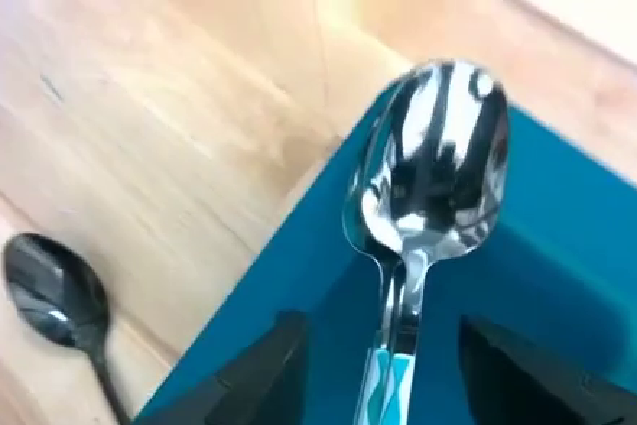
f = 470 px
[INFO] the blue-handled spoon at (x=413, y=203) vert. offset from the gripper axis, wrist cam: 0.025 metres up
[INFO] fingertip plane to the blue-handled spoon at (x=413, y=203): 0.028 metres
